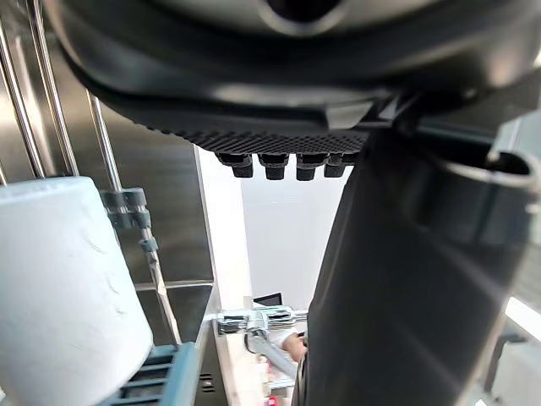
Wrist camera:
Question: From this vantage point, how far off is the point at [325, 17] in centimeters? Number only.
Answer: 3.6

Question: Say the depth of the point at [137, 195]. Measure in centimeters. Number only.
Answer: 21.8

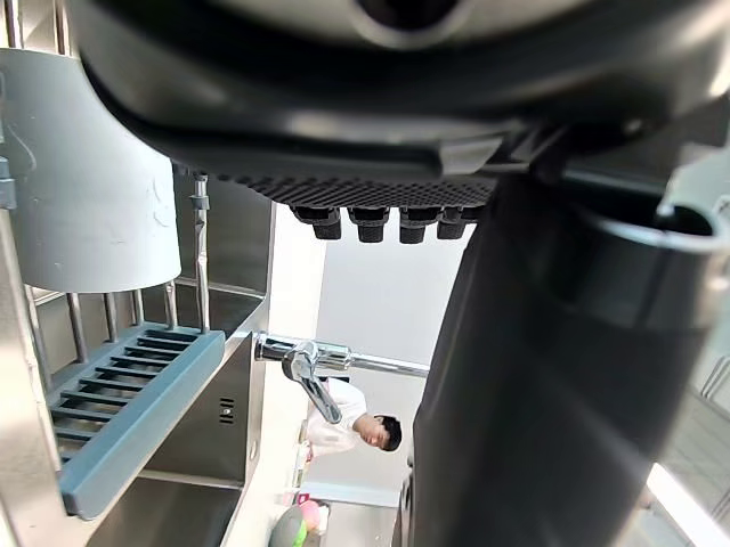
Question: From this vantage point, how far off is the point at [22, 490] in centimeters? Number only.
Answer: 13.1

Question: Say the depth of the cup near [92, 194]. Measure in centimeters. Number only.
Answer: 16.1

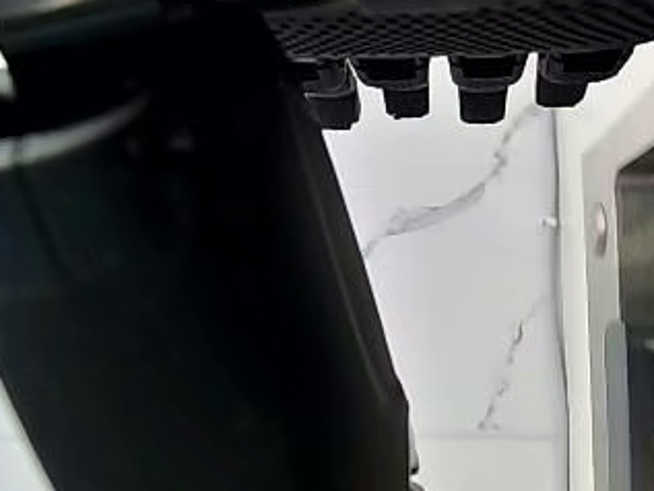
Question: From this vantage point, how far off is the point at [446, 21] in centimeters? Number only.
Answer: 6.8

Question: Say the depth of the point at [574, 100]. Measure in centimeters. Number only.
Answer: 11.5

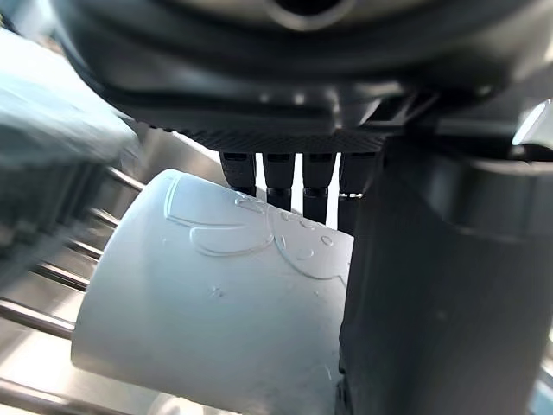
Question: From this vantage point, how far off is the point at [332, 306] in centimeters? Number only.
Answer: 7.4

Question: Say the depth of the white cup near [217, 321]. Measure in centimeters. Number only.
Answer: 6.5

